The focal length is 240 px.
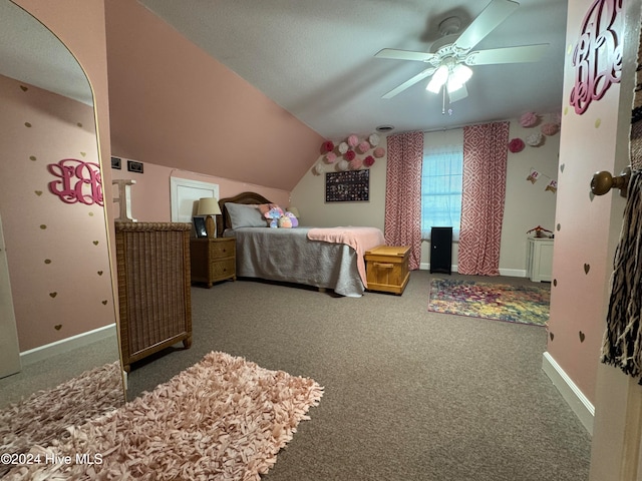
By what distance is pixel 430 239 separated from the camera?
12.7 ft

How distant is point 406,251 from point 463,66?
1780 millimetres

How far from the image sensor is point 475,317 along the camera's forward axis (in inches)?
79.1

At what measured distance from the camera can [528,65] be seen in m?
2.31

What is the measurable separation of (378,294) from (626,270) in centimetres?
234

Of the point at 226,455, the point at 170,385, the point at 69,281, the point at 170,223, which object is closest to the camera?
the point at 226,455

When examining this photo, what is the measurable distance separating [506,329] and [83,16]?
292 cm

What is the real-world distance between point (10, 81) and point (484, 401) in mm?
2151

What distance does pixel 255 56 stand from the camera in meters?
2.17

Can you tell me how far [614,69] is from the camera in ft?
2.76

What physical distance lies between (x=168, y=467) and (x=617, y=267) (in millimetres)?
1223

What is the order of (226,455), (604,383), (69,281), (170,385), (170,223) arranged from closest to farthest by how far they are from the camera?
(604,383), (226,455), (69,281), (170,385), (170,223)

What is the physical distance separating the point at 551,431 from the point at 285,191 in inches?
190

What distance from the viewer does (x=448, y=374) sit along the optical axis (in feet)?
4.14

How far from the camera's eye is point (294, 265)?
2.95 m

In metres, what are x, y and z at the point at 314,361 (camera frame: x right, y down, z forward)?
(-0.04, 0.69, 1.39)

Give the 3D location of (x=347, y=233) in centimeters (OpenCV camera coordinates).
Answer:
(29, -7, 264)

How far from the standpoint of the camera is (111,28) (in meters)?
1.69

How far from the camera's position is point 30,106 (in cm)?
85

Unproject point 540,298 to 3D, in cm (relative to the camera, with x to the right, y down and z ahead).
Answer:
(227, 60, 252)

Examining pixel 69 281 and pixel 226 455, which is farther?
pixel 69 281

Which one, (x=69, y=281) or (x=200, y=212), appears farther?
(x=200, y=212)

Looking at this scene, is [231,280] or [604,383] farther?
[231,280]
